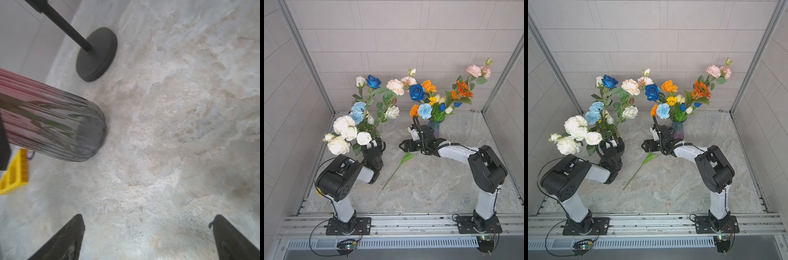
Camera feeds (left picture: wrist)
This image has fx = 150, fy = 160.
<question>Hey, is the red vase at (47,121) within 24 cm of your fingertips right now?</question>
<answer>Yes</answer>
